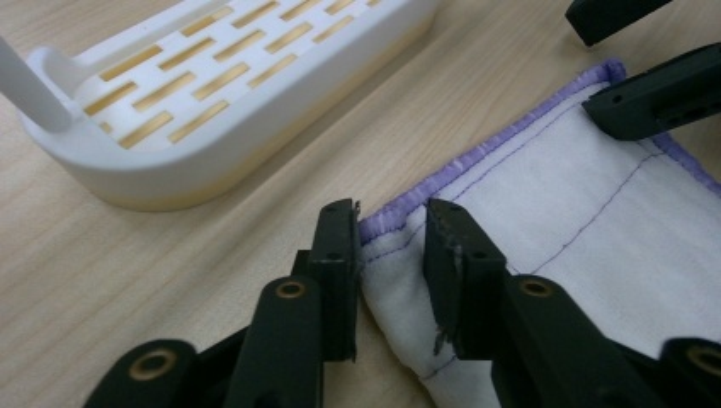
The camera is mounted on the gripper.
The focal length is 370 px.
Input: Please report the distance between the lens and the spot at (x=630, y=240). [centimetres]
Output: 12.2
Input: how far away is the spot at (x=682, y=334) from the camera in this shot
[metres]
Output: 0.095
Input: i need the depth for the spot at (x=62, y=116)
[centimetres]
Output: 9.2
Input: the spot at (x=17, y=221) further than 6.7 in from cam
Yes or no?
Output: no
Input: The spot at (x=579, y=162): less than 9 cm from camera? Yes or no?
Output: no
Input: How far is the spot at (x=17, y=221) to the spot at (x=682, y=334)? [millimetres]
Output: 187
